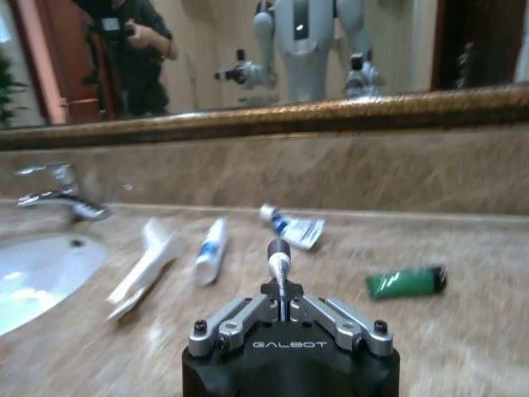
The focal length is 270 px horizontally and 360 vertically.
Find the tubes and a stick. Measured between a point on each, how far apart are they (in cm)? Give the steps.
Tubes: at (210, 250), depth ≈ 44.1 cm
Stick: at (145, 269), depth ≈ 41.9 cm
Difference in the image plane ≈ 9.9 cm
Depth difference = 44.1 - 41.9 = 2.2 cm
Distance = √(difference in the image plane² + depth difference²) = √(9.9² + 2.2²) = 10.1 cm
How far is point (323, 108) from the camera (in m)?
0.525
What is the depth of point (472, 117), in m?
0.465
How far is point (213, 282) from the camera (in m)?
0.440
